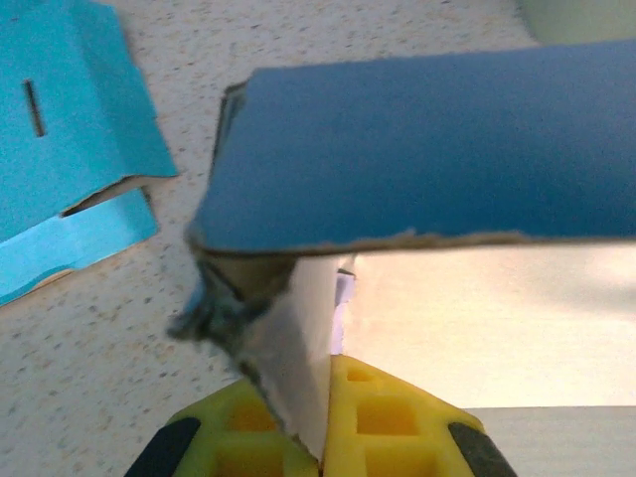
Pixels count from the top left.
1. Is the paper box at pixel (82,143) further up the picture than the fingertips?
Yes.
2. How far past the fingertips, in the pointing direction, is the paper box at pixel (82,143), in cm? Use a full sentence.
Moving straight along its axis, the tool tip reaches the level of the paper box at pixel (82,143) after 11.3 centimeters.
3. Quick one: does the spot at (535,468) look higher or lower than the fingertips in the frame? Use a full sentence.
In the frame, the spot at (535,468) appears lower than the fingertips.
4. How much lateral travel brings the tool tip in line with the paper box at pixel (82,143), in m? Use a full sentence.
The sideways correction needed to align the end effector with the paper box at pixel (82,143) is 0.115 meters to the left.
